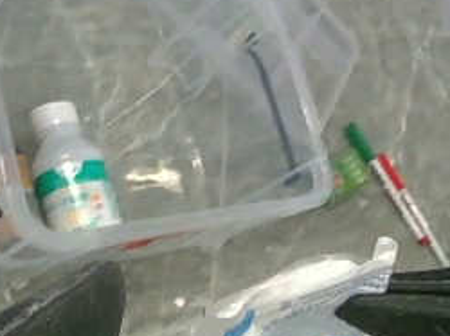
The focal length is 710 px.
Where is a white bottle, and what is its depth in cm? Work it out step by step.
Pixel: (71, 171)
Edges: (35, 177), (100, 158)
Apparent span = √((100 − 35)² + (177 − 158)²) = 68 px
Actual span ≈ 4.1 cm
Distance = focal length × actual span ÷ apparent span = 710 × 4.1 ÷ 68 = 42.8 cm
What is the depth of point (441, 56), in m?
0.859
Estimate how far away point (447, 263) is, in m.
0.715
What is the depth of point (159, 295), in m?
0.494
